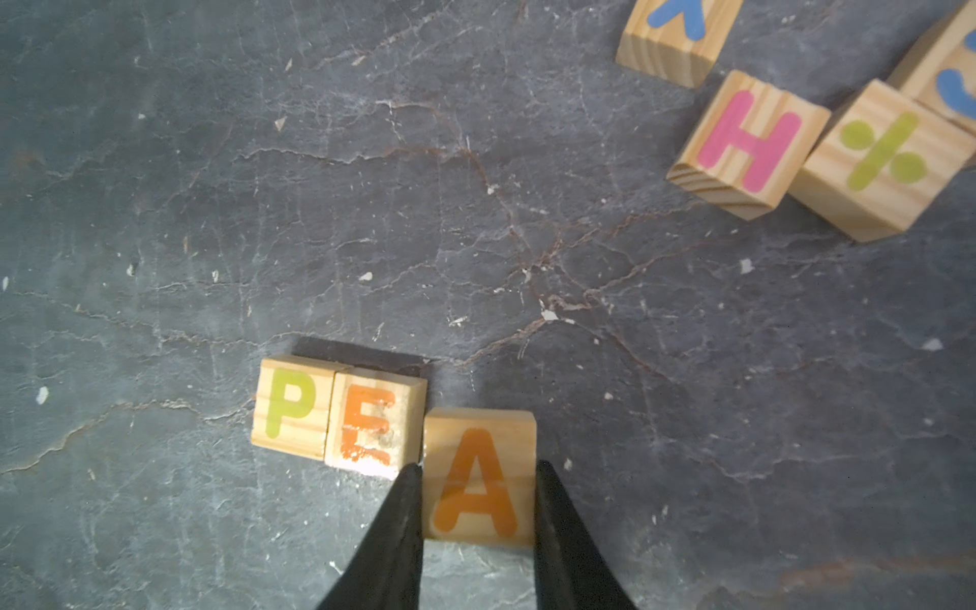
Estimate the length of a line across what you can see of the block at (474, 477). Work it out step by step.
True size ≈ 2.7 cm
Endpoints: (422, 476), (535, 479)
Apparent size = √((535 - 422)² + (479 - 476)²) = 113 px
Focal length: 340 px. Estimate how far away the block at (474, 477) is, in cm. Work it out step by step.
Depth = focal length × true size / apparent size = 340 × 2.7 / 113 = 8.1 cm
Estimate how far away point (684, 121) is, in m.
0.118
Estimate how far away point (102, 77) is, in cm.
17.0
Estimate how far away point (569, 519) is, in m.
0.070
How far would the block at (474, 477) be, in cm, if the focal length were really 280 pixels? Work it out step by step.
Depth = focal length × true size / apparent size = 280 × 2.7 / 113 = 6.7 cm
